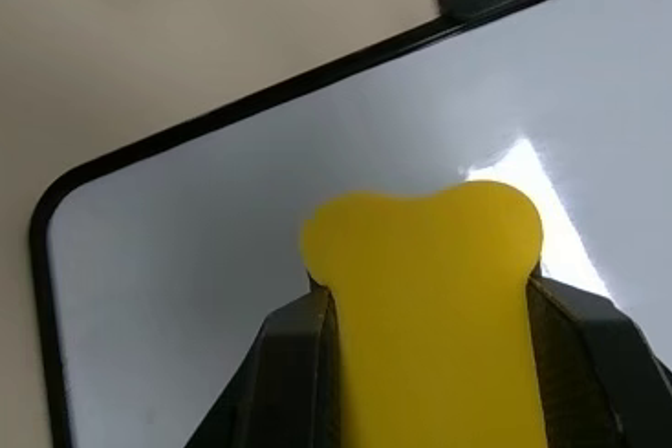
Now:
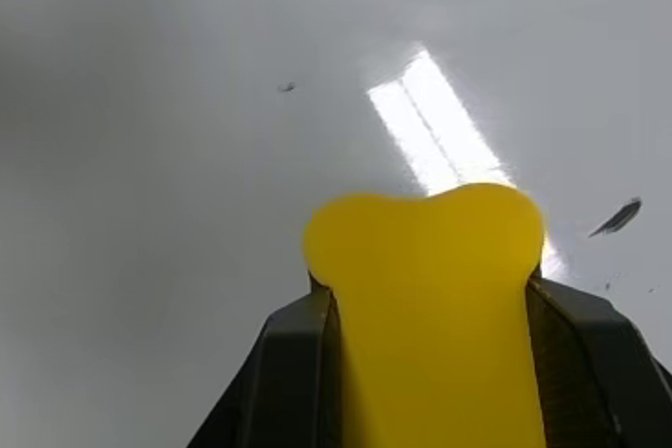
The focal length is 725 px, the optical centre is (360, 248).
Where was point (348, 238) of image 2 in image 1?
moved
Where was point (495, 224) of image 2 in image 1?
moved
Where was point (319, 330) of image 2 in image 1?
on the gripper
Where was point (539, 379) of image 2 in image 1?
on the gripper
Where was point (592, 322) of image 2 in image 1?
on the gripper
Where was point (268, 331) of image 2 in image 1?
on the gripper
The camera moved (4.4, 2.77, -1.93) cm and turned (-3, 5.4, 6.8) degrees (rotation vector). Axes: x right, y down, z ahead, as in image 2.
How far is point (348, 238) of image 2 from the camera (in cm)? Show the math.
Match in image 1: it moved, so can't triangulate
Estimated depth: about 10.3 cm
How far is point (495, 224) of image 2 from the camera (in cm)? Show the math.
Match in image 1: it moved, so can't triangulate
Estimated depth: about 10.3 cm
